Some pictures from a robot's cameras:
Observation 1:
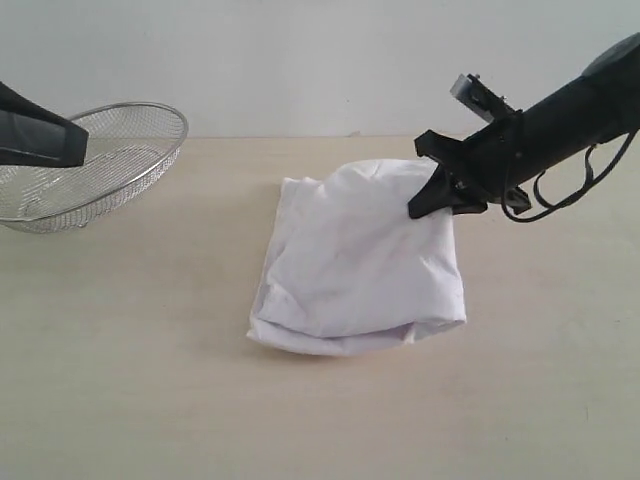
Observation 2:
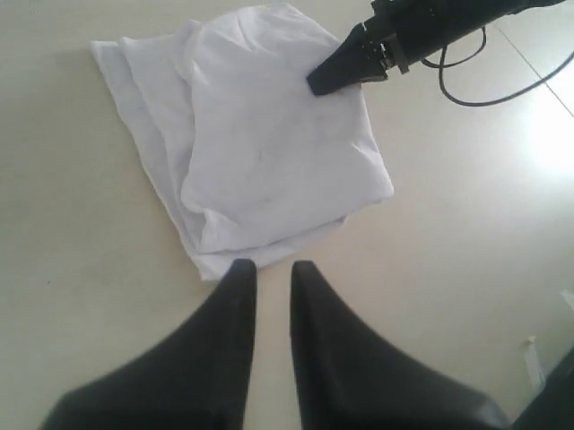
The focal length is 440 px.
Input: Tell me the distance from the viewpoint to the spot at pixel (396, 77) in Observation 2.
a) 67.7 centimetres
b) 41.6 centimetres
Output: a) 67.7 centimetres
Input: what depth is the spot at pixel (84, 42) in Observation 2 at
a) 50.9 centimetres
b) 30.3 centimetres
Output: a) 50.9 centimetres
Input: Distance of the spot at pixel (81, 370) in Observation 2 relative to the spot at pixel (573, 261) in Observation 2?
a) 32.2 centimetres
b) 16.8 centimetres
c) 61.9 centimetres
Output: c) 61.9 centimetres
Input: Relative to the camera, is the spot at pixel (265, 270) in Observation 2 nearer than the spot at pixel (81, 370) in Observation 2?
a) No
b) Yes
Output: a) No
